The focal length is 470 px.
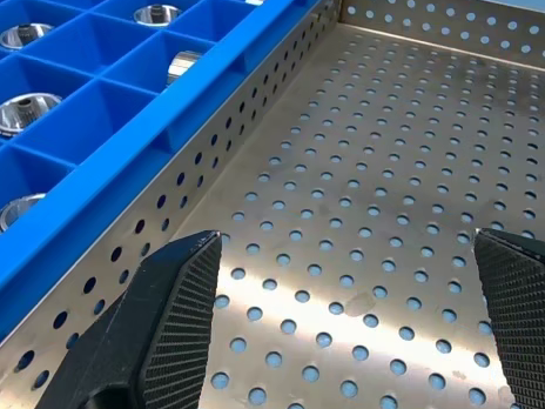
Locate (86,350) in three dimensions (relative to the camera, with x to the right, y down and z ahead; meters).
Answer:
(-0.026, 0.020, 0.066)

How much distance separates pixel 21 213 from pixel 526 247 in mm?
196

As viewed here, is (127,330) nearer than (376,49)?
Yes

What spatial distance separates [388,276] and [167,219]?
0.109 m

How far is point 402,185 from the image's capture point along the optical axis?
26.4 centimetres

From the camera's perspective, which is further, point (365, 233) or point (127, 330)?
point (365, 233)

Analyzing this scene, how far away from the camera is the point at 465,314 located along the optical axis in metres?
0.207

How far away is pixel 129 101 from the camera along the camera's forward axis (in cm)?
24.5

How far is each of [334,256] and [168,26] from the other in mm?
178

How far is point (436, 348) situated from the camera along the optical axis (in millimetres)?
196

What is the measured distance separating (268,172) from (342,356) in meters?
0.116

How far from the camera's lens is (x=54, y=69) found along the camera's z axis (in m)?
0.255

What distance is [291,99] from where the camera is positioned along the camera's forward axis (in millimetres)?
317

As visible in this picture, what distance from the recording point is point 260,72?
270 millimetres

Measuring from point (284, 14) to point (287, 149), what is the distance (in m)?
0.090

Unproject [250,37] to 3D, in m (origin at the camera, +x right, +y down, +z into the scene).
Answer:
(-0.012, -0.092, 0.253)

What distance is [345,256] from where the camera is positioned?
22.8 centimetres

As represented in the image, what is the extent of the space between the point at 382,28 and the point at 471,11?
0.235 ft

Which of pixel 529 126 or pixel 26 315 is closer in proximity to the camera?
pixel 26 315

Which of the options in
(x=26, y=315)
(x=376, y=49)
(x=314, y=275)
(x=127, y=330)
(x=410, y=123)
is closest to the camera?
(x=127, y=330)

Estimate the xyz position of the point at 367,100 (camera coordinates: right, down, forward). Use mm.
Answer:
(66, -73, 321)

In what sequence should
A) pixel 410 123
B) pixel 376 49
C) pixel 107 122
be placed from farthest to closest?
pixel 376 49 > pixel 410 123 > pixel 107 122

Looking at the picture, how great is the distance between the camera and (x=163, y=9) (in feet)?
1.053
